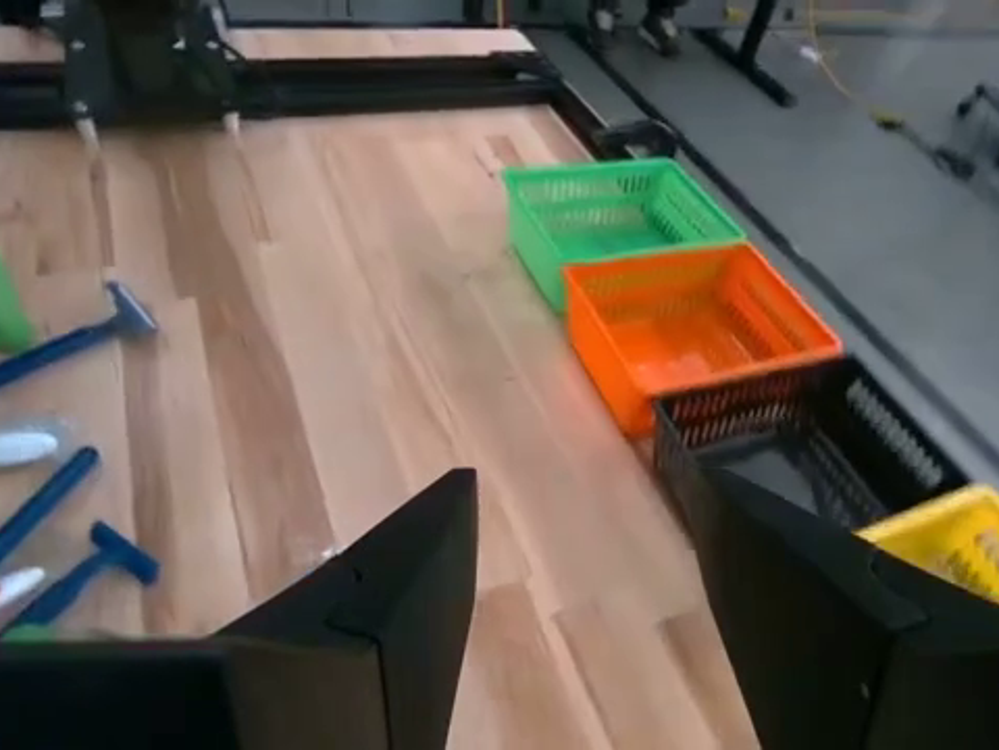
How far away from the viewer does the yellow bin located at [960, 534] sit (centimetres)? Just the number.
36.5
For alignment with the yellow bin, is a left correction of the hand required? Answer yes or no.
No.
